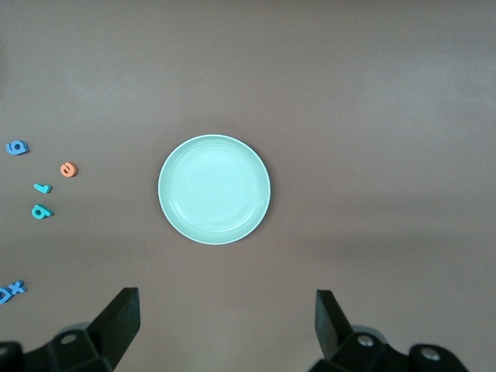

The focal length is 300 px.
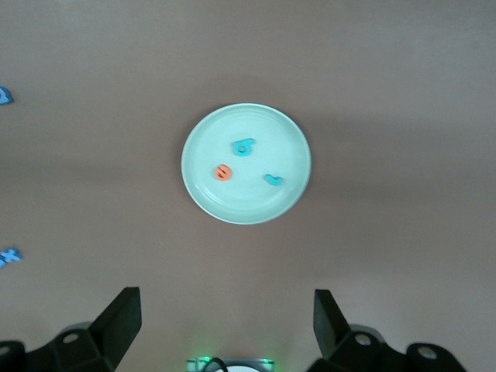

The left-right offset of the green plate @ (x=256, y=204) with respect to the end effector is 0.025 m right.
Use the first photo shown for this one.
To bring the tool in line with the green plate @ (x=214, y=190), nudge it left.
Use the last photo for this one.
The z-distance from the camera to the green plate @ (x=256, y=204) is 0.513 m.
